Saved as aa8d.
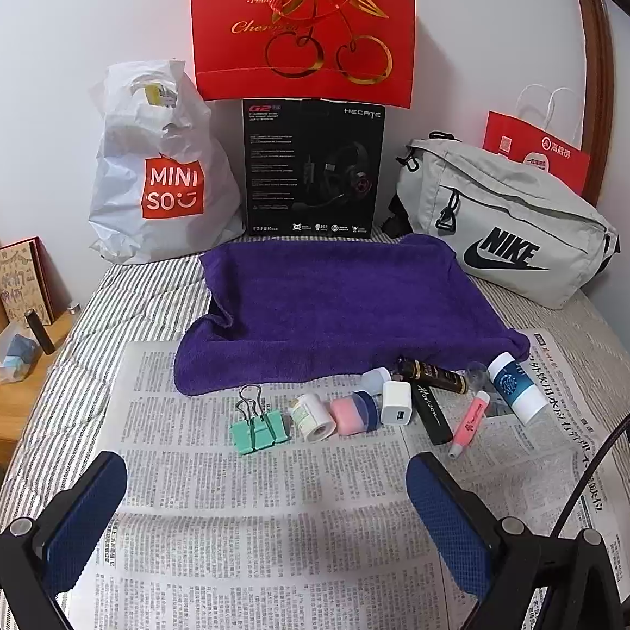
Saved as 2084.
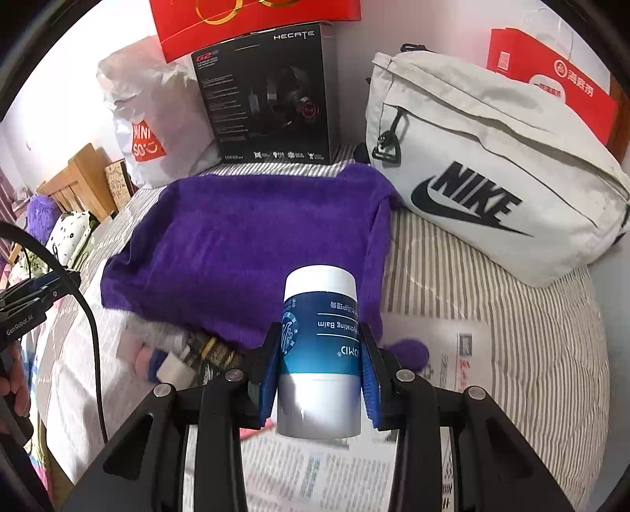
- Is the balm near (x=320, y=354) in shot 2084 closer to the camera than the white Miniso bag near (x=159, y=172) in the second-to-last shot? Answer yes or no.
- Yes
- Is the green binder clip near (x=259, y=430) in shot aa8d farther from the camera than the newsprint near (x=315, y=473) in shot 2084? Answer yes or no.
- Yes
